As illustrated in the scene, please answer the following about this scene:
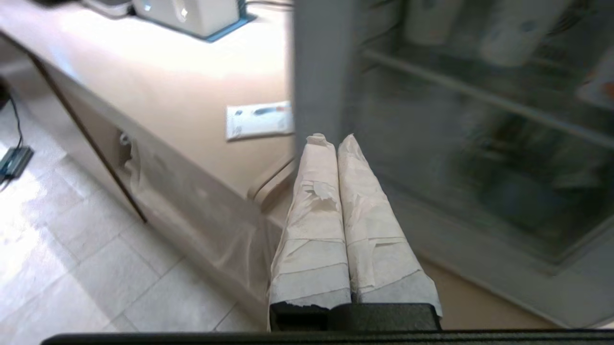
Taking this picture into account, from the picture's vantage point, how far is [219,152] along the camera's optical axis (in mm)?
552

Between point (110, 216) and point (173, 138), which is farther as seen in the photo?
point (110, 216)

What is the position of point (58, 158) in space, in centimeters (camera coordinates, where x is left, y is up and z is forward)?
(146.2, 9.3, 181.8)

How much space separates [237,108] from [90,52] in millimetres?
499

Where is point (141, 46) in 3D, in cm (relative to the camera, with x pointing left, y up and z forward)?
(44.7, 34.6, 83.6)

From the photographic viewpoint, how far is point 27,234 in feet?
4.95

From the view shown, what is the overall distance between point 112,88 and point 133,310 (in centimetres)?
96.1

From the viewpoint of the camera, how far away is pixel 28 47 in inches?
33.28

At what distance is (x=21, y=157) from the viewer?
1798 millimetres

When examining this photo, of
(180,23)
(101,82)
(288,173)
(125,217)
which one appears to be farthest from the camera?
(125,217)

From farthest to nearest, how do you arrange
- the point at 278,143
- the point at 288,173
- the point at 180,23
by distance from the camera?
the point at 180,23 → the point at 278,143 → the point at 288,173

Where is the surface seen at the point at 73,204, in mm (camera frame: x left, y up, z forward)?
(1213, -154, 1609)

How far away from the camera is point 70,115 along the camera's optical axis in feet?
3.24

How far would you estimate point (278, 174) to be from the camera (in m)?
0.48

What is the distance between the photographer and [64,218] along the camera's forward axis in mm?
1556

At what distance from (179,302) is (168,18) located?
1046mm

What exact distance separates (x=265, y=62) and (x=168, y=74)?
0.23 metres

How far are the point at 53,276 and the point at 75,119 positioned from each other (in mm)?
810

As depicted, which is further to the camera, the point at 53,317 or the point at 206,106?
the point at 53,317

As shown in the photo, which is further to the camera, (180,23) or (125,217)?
(125,217)

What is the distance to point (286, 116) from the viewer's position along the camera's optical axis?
2.025 feet

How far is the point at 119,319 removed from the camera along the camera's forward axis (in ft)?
4.03

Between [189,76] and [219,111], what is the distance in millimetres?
170
